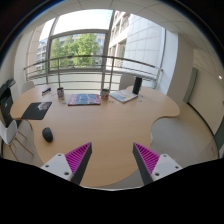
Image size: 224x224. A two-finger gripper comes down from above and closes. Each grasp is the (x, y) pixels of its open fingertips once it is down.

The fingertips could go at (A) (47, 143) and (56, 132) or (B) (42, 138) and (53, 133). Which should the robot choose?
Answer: B

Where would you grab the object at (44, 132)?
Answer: [[42, 138], [53, 132]]

